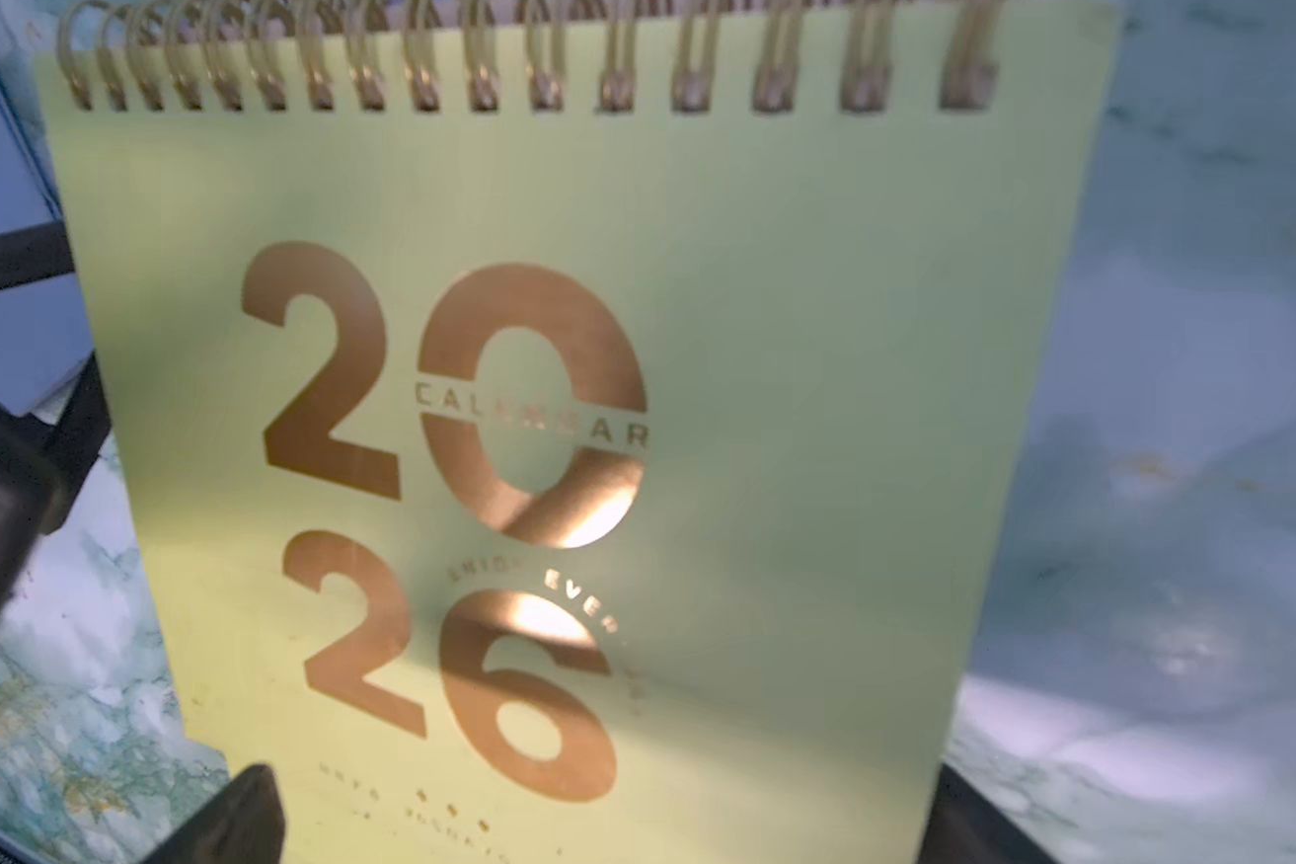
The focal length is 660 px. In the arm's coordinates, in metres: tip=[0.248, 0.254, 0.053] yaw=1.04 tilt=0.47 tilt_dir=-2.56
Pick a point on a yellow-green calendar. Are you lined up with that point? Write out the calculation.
Yellow-green calendar: at (570, 267)
Spot straight below the gripper: (602, 763)
Offset right in the image ~ -0.003 m
Offset up in the image ~ 0.070 m
Image right, in the arm's axes = (cos(yaw), sin(yaw)) = (cos(1.04), sin(1.04)) = (0.506, 0.862)
Image up, in the arm's axes = (-sin(yaw), cos(yaw)) = (-0.862, 0.506)
Move = offset right * image right + offset up * image up = -0.003 * (0.506, 0.862) + 0.070 * (-0.862, 0.506) = (-0.062, 0.033) m
Goal = tip + move = (0.248, 0.254) + (-0.062, 0.033) = (0.186, 0.287) m
Length of the move = sqrt((-0.062)**2 + 0.033**2) = 0.070 m
Lined up (within 0.02 m)? 0.070 >= 0.02, so no
